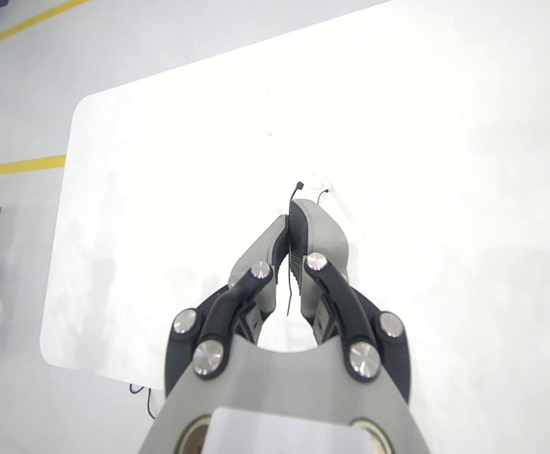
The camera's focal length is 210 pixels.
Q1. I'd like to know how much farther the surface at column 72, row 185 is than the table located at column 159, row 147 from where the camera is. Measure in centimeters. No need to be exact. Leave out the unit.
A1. 8

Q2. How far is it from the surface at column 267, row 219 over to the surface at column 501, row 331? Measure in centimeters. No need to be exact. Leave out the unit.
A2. 31

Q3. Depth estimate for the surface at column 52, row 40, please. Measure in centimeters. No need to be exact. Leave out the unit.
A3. 188

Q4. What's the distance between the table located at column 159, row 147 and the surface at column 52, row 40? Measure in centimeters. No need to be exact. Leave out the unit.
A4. 282

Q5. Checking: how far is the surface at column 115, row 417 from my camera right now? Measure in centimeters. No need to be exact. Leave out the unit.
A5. 130

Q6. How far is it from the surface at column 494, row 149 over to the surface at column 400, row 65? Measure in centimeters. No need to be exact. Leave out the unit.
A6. 17

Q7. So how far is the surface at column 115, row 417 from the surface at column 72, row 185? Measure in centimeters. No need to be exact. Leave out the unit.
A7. 148

